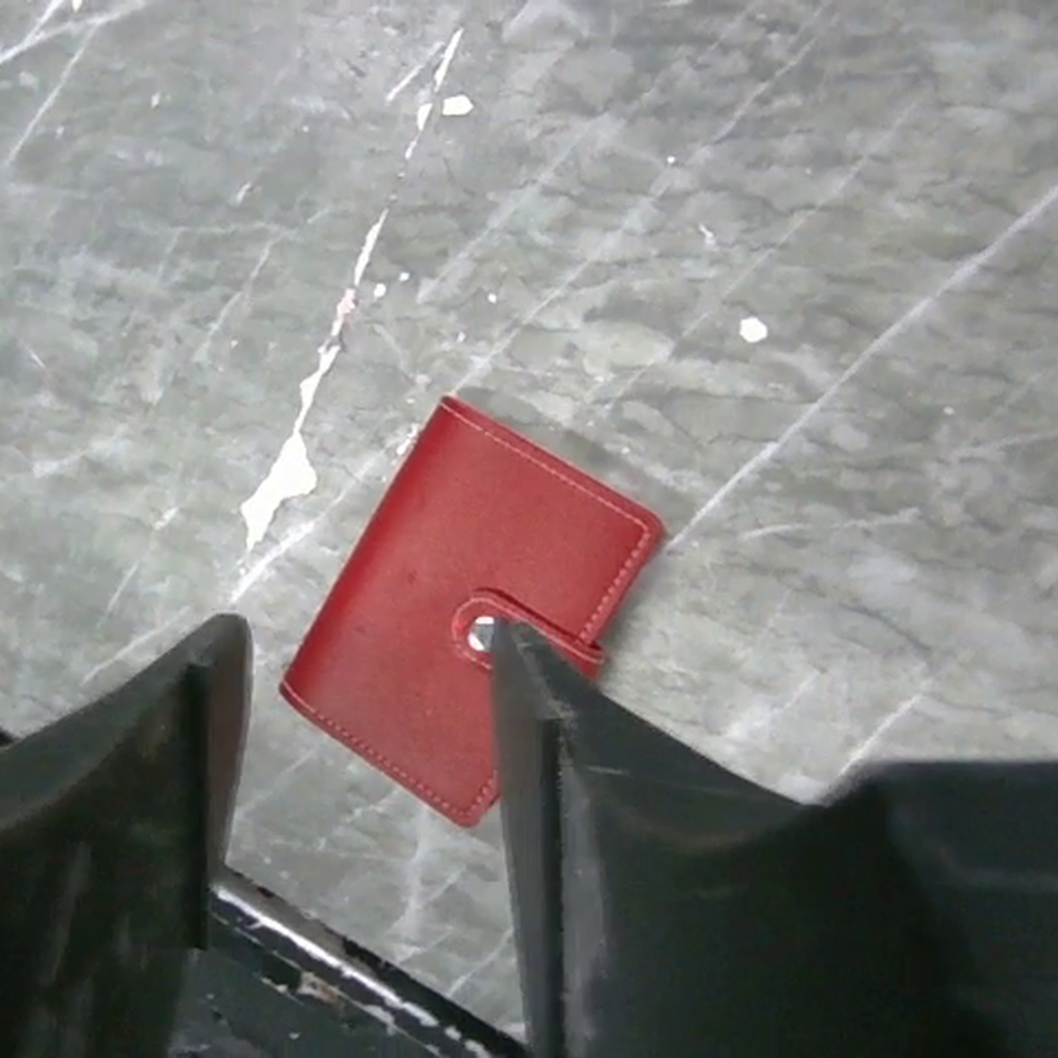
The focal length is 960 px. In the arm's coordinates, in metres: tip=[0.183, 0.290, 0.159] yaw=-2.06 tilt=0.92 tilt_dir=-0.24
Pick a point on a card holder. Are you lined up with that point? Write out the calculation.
Card holder: pixel (501, 538)
Going straight down, the gripper lands at: (526, 595)
Offset right in the image ≈ -0.008 m
Offset up in the image ≈ 0.016 m
Image right, in the arm's axes = (cos(yaw), sin(yaw)) = (cos(-2.06), sin(-2.06)) = (-0.470, -0.883)
Image up, in the arm's axes = (-sin(yaw), cos(yaw)) = (0.883, -0.470)
Move = offset right * image right + offset up * image up = -0.008 * (-0.470, -0.883) + 0.016 * (0.883, -0.470) = (0.018, 0.000) m
Target = tip + move = (0.183, 0.290) + (0.018, 0.000) = (0.201, 0.290) m
Distance to move = sqrt(0.018^2 + 0.000^2) = 0.018 m
Lined up (within 0.02 m)? 0.018 < 0.02, so yes
